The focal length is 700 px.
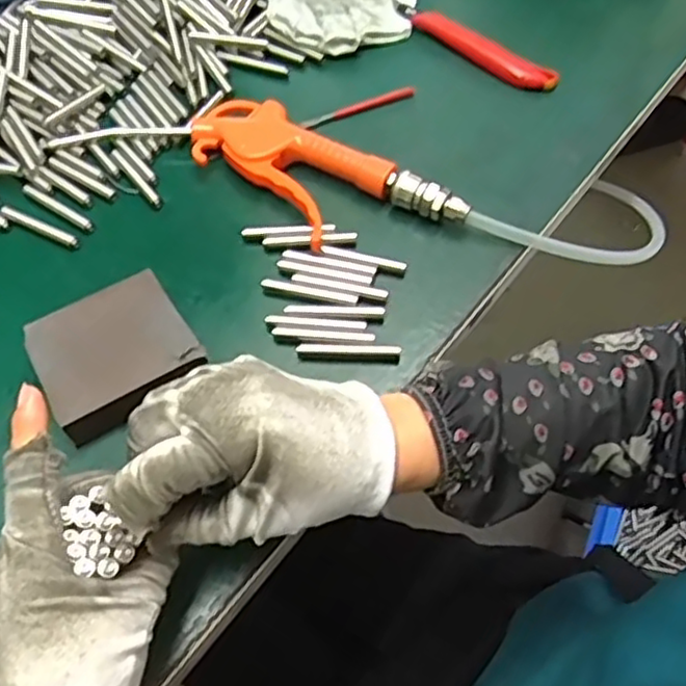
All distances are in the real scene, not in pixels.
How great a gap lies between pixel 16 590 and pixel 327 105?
41.2cm

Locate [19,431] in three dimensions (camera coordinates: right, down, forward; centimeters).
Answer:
(-13.5, 3.7, 29.4)

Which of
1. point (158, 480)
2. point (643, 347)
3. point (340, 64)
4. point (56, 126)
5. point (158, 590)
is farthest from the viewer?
point (340, 64)

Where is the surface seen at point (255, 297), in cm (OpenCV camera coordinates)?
(-5.3, -2.7, 42.4)

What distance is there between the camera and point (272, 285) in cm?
42.5

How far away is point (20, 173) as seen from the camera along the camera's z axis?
46.6cm

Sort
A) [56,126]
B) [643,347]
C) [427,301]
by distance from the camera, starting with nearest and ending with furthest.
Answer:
1. [643,347]
2. [427,301]
3. [56,126]

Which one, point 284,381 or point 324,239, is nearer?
point 284,381

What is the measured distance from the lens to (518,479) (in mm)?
328

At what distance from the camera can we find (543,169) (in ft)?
1.598

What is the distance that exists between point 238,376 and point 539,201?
27.9cm

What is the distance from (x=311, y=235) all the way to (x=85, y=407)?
168mm

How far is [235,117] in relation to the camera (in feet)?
1.574

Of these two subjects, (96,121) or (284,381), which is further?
(96,121)

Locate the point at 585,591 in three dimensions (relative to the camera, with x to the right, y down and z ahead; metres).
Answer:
(0.170, 0.174, 0.493)

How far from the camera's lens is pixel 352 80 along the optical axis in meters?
0.548

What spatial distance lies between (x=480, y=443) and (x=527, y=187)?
236 millimetres

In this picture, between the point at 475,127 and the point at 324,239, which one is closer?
the point at 324,239

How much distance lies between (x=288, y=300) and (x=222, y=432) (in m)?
0.162

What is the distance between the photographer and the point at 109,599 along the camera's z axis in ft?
0.924

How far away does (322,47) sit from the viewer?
538 mm

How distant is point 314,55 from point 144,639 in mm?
429

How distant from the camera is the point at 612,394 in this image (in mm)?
325
